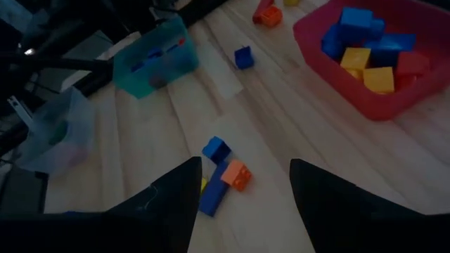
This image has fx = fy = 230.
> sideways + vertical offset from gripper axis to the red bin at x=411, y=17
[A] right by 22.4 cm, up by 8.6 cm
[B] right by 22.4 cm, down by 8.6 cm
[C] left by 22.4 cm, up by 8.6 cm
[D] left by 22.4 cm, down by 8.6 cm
A
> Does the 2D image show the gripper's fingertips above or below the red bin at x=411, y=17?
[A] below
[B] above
A
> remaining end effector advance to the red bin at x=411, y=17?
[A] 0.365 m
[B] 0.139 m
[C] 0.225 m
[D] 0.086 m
C
